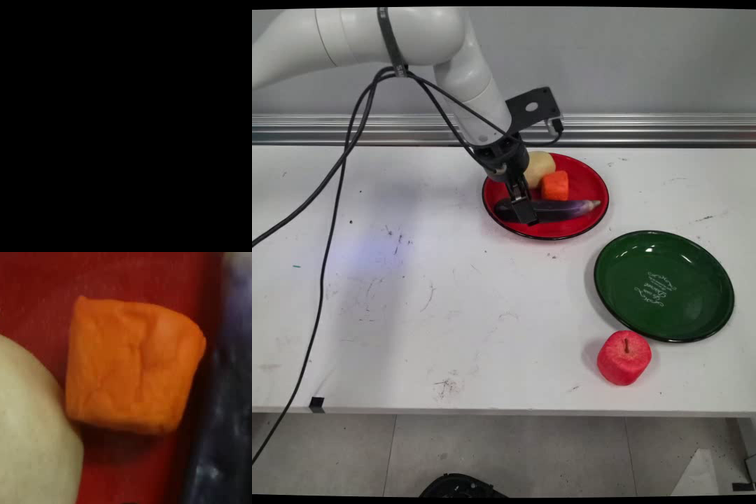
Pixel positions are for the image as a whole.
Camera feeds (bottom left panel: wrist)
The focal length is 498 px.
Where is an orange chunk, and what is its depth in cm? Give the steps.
Location: (132, 365)
Opposite edges: (123, 430), (143, 303)
Size in pixels = √((143 - 123)² + (430 - 303)²) = 129 px
Real size ≈ 5.1 cm
Distance from the camera = focal length × real size / size in pixels = 498 × 5.1 / 129 = 19.7 cm
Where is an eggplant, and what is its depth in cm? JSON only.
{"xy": [230, 479], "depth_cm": 20.8}
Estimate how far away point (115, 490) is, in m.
0.25
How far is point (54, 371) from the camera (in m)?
0.25
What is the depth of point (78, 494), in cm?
24.8
